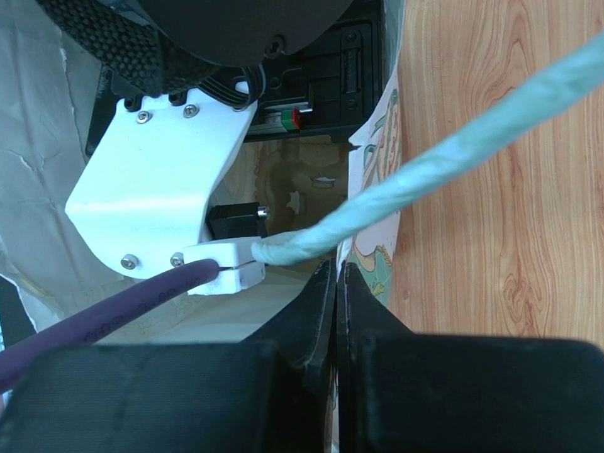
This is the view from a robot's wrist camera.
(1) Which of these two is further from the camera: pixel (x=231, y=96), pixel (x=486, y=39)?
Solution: pixel (x=486, y=39)
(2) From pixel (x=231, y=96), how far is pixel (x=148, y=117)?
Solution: 3.5 cm
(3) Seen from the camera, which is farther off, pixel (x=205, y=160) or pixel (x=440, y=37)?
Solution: pixel (x=440, y=37)
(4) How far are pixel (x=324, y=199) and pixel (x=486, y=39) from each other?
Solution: 20.1 cm
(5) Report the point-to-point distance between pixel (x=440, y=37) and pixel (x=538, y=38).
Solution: 8.6 cm
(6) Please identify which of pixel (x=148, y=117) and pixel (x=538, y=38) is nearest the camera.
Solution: pixel (x=148, y=117)
